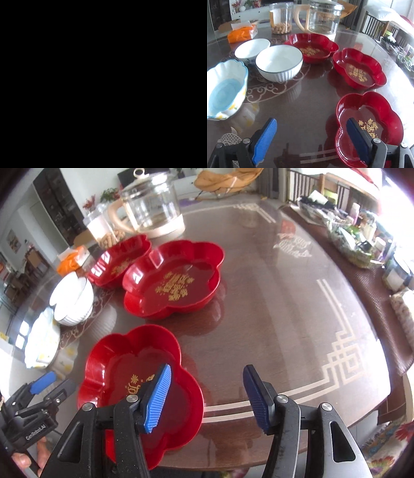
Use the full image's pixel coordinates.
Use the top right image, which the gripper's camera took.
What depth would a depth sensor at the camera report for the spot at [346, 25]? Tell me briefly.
I'd say 90.3 inches.

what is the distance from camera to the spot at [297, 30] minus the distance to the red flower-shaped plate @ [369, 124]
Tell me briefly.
Roughly 12.1 inches.

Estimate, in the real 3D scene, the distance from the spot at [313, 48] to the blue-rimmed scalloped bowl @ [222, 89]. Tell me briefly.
Approximately 13.0 inches.

